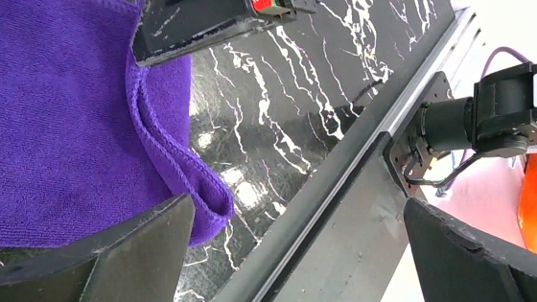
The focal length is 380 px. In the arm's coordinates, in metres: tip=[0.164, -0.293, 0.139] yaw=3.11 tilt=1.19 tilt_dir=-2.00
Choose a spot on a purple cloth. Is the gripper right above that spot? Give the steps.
Purple cloth: at (92, 126)
Spot straight below the gripper: (161, 211)
Error right in the image: about -0.045 m
Error up in the image: about 0.047 m
Image right, in the arm's axes = (cos(yaw), sin(yaw)) = (cos(3.11), sin(3.11)) = (-1.000, 0.032)
Image up, in the arm's axes = (-sin(yaw), cos(yaw)) = (-0.032, -1.000)
Move = error right * image right + error up * image up = -0.045 * (-1.000, 0.032) + 0.047 * (-0.032, -1.000) = (0.043, -0.048) m
Goal = tip + move = (0.164, -0.293) + (0.043, -0.048) = (0.207, -0.341) m
Distance to move = sqrt(0.043^2 + (-0.048)^2) = 0.064 m
Lined up (within 0.02 m)? 0.064 >= 0.02, so no
